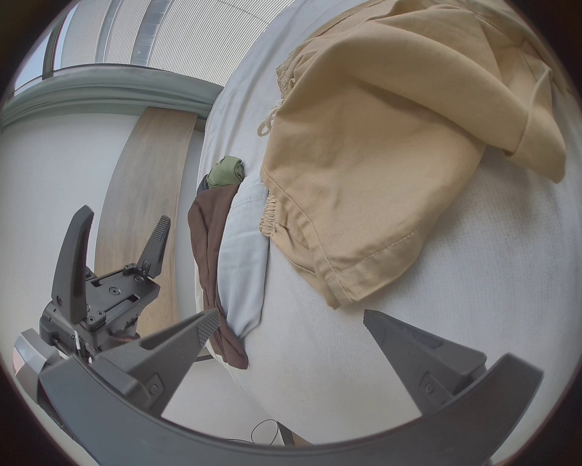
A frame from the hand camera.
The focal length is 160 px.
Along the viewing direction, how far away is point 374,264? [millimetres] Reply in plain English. It's roughly 85 millimeters from the lens.
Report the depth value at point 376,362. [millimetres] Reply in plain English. 97 millimeters.
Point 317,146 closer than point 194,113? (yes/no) yes
